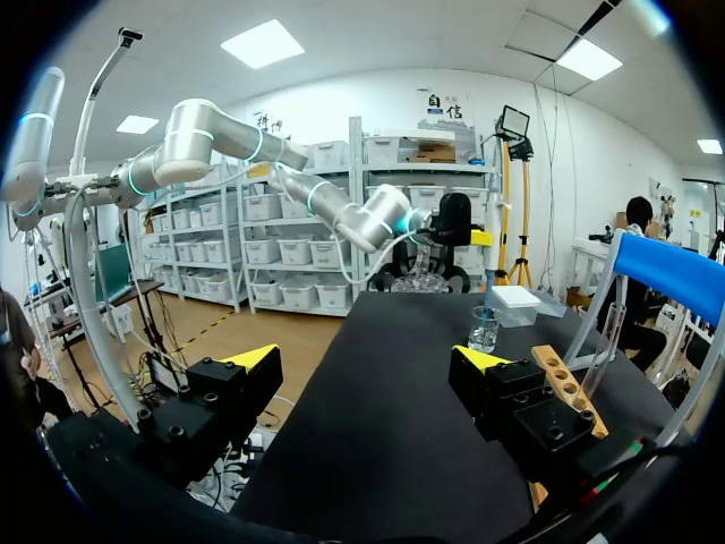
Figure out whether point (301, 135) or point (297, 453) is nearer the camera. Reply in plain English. Between point (297, 453) and point (301, 135), the one closer to the camera is point (297, 453).
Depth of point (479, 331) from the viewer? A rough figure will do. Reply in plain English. Point (479, 331) lies at roughly 0.4m from the camera.
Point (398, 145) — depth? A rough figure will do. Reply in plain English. The camera is separated from point (398, 145) by 1.7m.
